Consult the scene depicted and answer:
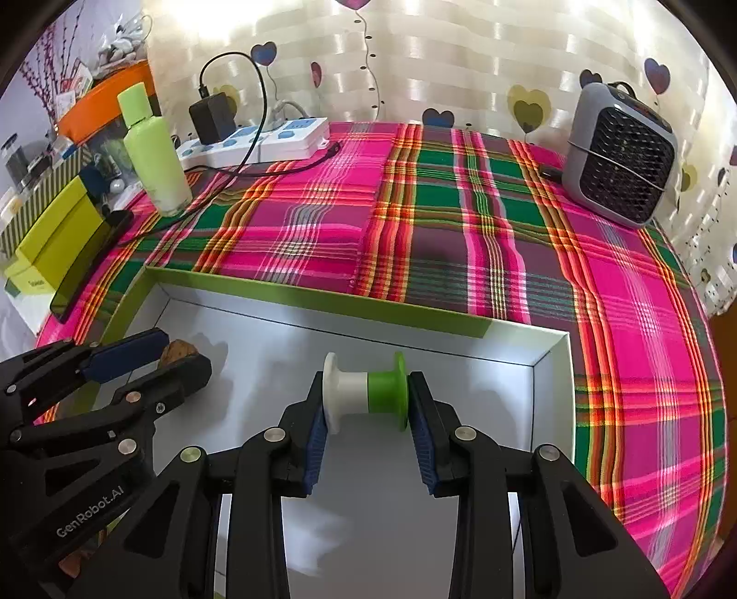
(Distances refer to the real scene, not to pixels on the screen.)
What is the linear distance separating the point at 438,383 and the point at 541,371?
0.052m

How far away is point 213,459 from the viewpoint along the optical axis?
0.224ft

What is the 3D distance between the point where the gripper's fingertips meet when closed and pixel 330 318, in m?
0.037

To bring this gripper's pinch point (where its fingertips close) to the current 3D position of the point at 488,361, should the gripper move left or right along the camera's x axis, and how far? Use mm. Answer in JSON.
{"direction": "right", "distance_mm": 60}

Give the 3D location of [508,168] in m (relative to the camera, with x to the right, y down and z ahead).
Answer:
(0.150, -0.148, 0.245)

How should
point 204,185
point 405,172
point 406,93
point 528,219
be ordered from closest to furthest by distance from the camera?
point 528,219
point 405,172
point 204,185
point 406,93

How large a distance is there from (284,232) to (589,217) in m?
0.276

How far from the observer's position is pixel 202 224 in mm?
218

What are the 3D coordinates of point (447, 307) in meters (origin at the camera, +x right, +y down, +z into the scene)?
(0.045, -0.001, 0.154)

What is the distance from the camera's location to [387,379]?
10.9 cm

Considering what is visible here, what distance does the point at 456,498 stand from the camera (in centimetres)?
9.7

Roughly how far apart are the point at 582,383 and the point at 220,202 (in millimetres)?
320

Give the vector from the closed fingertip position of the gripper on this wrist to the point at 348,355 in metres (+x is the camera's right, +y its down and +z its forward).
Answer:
(-0.010, -0.014, 0.010)

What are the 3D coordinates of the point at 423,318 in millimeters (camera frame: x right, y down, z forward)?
(23, 4, 115)

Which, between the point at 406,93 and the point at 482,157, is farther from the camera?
the point at 406,93

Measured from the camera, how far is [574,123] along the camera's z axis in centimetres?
16.2

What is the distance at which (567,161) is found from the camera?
19.2 centimetres

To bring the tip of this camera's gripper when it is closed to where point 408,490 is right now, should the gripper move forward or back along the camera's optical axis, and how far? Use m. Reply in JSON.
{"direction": "back", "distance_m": 0.027}

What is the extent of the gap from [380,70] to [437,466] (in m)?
0.420

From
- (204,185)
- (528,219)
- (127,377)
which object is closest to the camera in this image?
(127,377)

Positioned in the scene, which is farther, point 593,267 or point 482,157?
point 482,157

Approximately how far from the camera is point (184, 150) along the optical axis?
0.301m

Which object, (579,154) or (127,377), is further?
(579,154)

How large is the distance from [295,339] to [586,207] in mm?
283

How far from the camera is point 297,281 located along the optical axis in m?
0.170

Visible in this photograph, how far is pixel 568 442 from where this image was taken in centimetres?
7.7

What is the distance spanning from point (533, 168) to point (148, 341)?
375 mm
